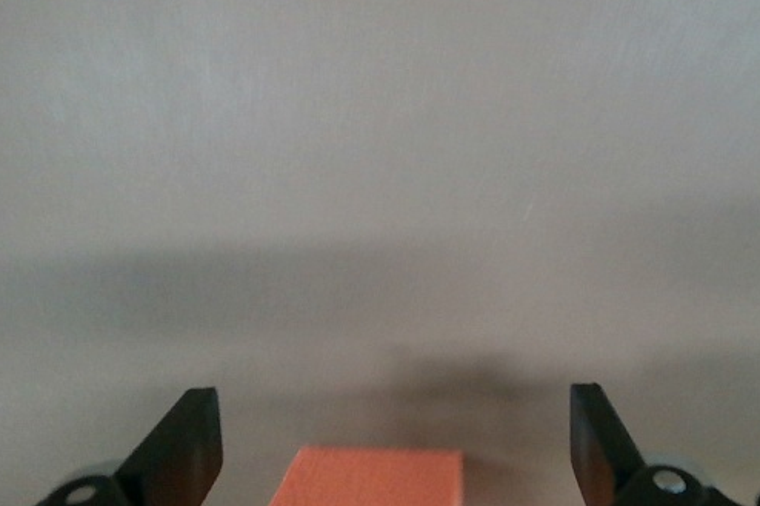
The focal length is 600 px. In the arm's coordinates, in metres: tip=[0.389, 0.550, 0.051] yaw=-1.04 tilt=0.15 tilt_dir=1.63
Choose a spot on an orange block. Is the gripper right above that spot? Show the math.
Orange block: pixel (357, 492)
Where the gripper would land: (426, 330)
Offset right in the image ≈ -0.019 m
Offset up in the image ≈ -0.044 m
Image right, in the arm's axes = (cos(yaw), sin(yaw)) = (cos(-1.04), sin(-1.04)) = (0.506, -0.862)
Image up, in the arm's axes = (-sin(yaw), cos(yaw)) = (0.862, 0.506)
Move = offset right · image right + offset up · image up = -0.019 · (0.506, -0.862) + (-0.044) · (0.862, 0.506) = (-0.048, -0.006) m
Target = tip + move = (0.389, 0.550) + (-0.048, -0.006) = (0.341, 0.544) m
Distance to move = √((-0.048)² + (-0.006)²) = 0.048 m
Lined up (within 0.02 m)? 0.048 ≥ 0.02, so no
